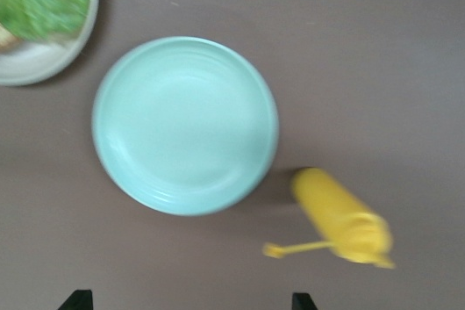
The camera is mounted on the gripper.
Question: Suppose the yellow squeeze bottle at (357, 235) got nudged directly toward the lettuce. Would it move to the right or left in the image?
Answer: left

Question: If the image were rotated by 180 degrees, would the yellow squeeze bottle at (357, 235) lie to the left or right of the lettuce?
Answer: left

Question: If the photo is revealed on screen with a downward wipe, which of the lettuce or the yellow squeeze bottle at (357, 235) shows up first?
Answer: the lettuce

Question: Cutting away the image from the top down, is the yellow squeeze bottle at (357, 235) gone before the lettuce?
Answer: no

